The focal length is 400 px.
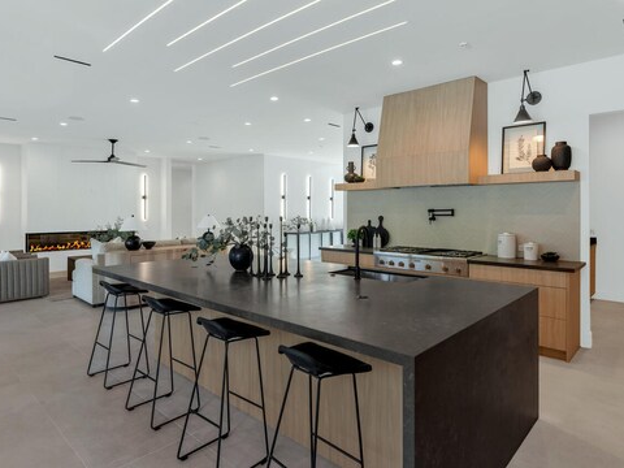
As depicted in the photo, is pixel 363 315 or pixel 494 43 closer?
pixel 363 315

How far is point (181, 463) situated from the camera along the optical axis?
90.1 inches

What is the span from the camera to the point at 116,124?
6.77 meters

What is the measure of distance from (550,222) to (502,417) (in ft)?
9.24

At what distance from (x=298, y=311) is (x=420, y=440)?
30.9 inches

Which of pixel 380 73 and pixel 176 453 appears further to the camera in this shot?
pixel 380 73

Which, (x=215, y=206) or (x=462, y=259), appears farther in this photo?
(x=215, y=206)

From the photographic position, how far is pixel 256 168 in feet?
34.4

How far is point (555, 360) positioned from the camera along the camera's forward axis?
12.7 ft

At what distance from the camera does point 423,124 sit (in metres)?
4.68

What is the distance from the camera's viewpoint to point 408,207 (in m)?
5.40

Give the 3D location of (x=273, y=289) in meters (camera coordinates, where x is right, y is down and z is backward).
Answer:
(-0.25, 0.36, -2.60)

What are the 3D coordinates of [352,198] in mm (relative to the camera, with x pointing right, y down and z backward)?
(601, -531, -5989)

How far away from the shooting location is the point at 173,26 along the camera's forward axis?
319 cm

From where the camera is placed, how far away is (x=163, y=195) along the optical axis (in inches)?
433

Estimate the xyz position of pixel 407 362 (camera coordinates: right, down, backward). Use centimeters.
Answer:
(33, 45, -143)

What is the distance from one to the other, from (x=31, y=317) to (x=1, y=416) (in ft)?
9.61

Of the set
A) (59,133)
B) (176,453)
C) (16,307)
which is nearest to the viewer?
(176,453)

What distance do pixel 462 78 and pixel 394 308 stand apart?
10.9 feet

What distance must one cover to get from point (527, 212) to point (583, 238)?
578 mm

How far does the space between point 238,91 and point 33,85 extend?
236 cm

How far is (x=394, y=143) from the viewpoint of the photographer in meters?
4.92

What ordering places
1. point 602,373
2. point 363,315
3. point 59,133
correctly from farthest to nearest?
point 59,133
point 602,373
point 363,315
